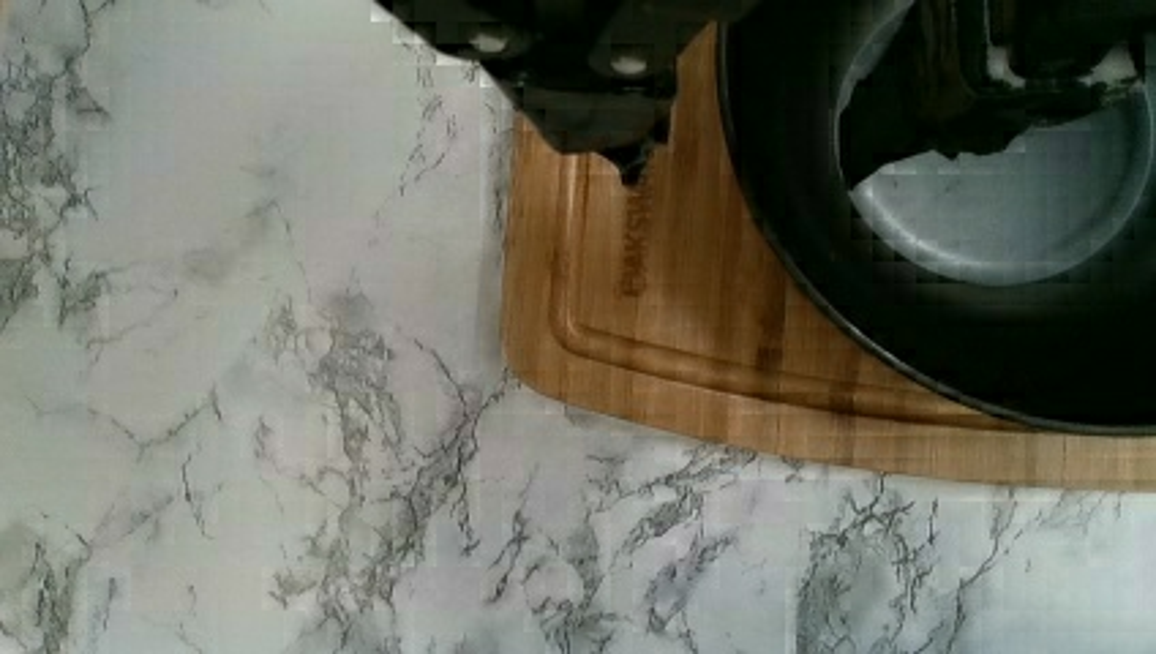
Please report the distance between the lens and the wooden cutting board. Approximately 25.5 centimetres
